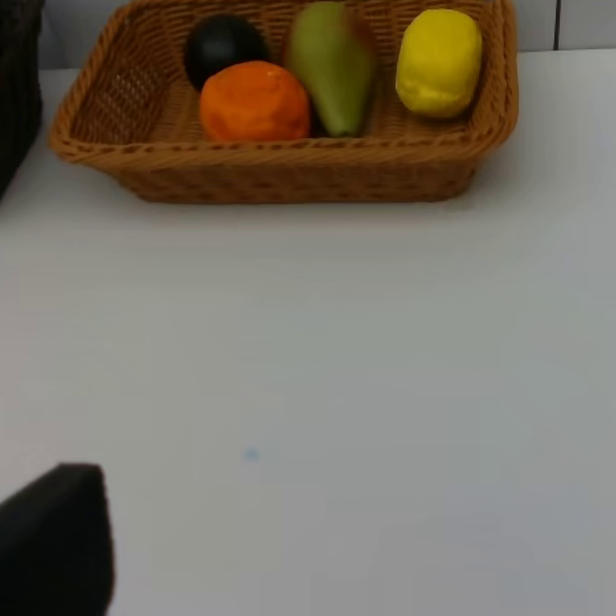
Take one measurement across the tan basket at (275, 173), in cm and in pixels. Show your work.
Actual span ≈ 29.3 cm
Edges: (64, 102), (518, 91)
Span in pixels = √((518 − 64)² + (102 − 91)²) = 454 px
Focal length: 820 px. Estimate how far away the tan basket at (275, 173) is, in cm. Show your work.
Distance = focal length × actual span / span in pixels = 820 × 29.3 / 454 = 52.9 cm
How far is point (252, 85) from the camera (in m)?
0.546
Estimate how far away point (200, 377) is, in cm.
47.0
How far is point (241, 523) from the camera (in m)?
0.408
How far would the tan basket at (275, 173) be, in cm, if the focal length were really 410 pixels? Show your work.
Distance = focal length × actual span / span in pixels = 410 × 29.3 / 454 = 26.5 cm
